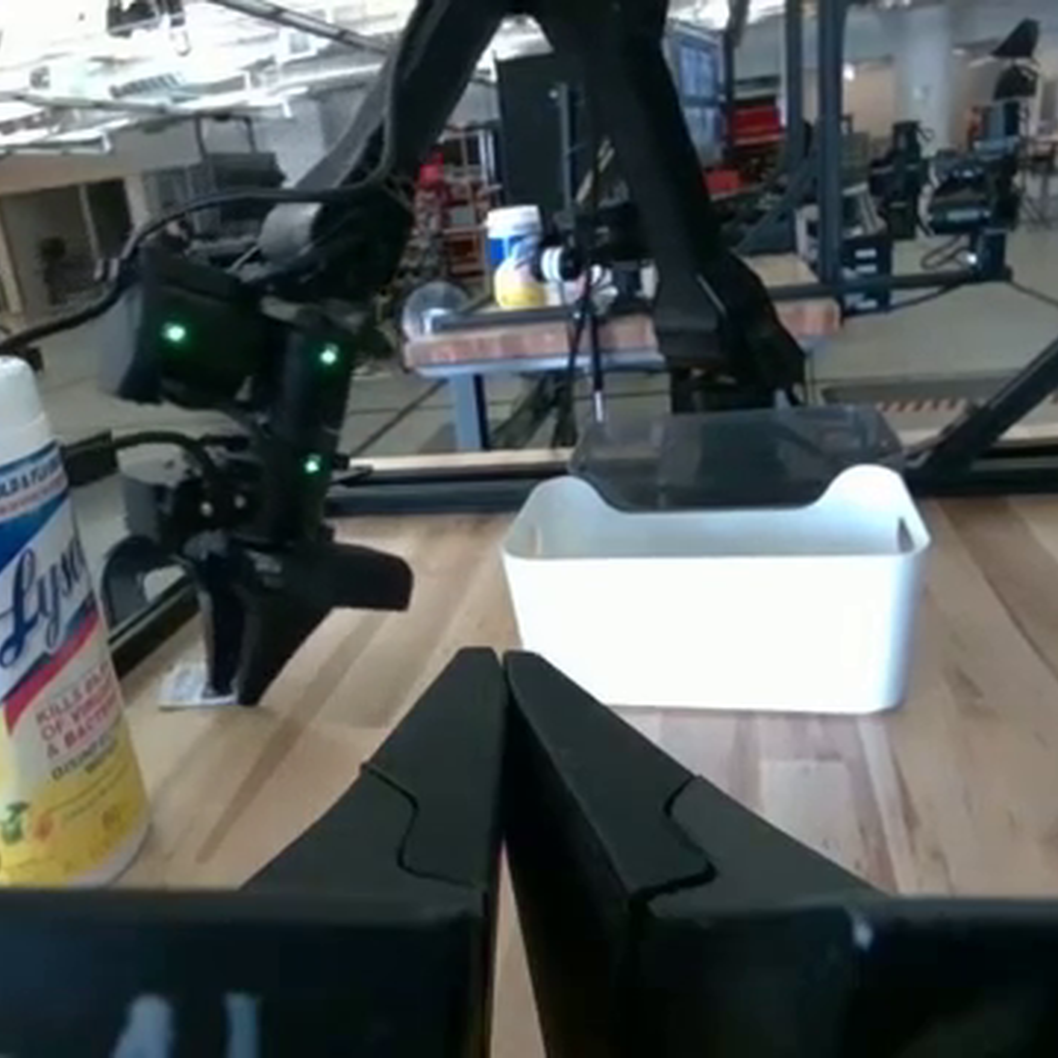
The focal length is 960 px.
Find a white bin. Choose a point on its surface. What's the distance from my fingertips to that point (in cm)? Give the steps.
Where the fingertips would meet: at (515, 705), depth ~ 11.0 cm
White bin: at (692, 606), depth ~ 42.9 cm
Ahead = object depth - fingertip depth = 42.9 - 11.0 = 31.9 cm
Right of the fingertips ~ 10.9 cm
Down from the fingertips ~ 1.2 cm
Total distance = sqrt(ahead**2 + right**2 + down**2) = sqrt(31.9**2 + 10.9**2 + 1.2**2) = 33.7 cm
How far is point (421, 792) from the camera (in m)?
0.070
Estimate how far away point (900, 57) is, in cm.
370.3
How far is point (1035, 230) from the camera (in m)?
4.033
